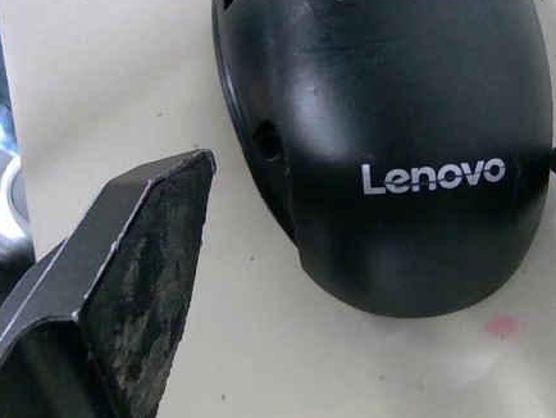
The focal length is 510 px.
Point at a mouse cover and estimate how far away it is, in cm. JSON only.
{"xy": [397, 62], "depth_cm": 9.5}
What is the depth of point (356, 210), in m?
0.093
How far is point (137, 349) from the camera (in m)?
0.065
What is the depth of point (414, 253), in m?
0.094
